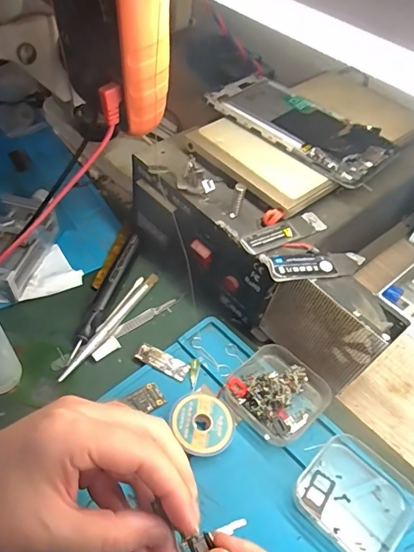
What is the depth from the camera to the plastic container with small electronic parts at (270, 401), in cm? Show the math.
Edges: (239, 366), (310, 426)
Physical span across the view ≈ 6.9 cm
Span in the image = √((310 - 239)² + (426 - 366)²) = 93 px
Focal length ≈ 420 px
Depth = focal length × physical span / span in the image = 420 × 6.9 / 93 = 31.2 cm
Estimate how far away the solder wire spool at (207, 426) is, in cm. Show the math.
Edges: (183, 396), (222, 451)
Physical span across the view ≈ 4.8 cm
Span in the image = √((222 - 183)² + (451 - 396)²) = 67 px
Depth = focal length × physical span / span in the image = 420 × 4.8 / 67 = 30.1 cm
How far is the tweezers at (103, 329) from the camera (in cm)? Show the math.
Edges: (152, 274), (63, 381)
Physical span across the view ≈ 11.7 cm
Span in the image = √((152 - 63)² + (381 - 274)²) = 139 px
Depth = focal length × physical span / span in the image = 420 × 11.7 / 139 = 35.4 cm
